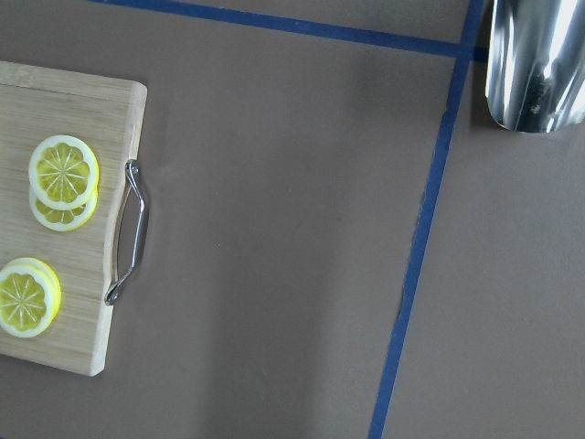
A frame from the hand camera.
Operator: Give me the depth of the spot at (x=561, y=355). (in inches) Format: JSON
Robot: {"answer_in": 11.9}
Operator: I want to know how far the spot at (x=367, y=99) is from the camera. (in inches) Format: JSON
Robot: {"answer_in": 12.5}
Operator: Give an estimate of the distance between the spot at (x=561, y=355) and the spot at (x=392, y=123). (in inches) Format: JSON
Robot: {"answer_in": 8.1}
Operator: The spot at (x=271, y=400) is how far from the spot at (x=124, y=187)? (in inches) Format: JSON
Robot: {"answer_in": 8.0}
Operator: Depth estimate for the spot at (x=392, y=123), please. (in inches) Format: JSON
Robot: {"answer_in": 12.4}
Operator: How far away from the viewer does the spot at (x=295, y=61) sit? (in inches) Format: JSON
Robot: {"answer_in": 12.7}
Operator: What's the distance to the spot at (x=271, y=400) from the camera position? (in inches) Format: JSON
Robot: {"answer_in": 13.1}
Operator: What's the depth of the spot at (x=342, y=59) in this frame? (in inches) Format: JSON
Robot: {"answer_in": 12.5}
